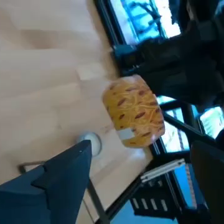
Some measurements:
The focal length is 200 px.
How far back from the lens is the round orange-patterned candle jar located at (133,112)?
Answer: It's 149 millimeters away.
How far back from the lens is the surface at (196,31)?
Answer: It's 167 millimeters away.
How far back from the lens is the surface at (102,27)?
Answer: It's 683 millimeters away.
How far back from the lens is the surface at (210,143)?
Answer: It's 579 millimeters away.
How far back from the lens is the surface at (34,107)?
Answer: It's 432 millimeters away.
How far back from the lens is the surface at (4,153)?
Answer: It's 369 millimeters away.
